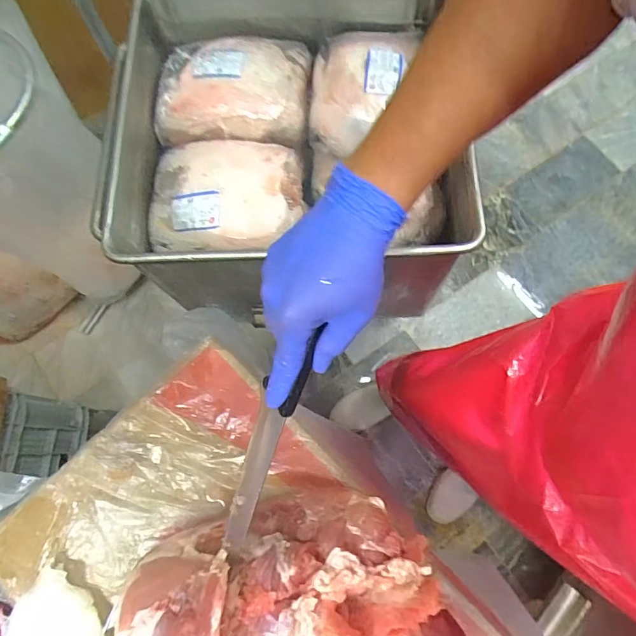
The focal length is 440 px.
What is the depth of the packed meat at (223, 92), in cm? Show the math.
Edge pixels: (157, 92), (308, 92)
Physical span ≈ 32.8 cm
Span in pixels = 308 - 157 = 151 px
Depth = focal length · physical span / span in pixels = 440 · 32.8 / 151 = 95.6 cm
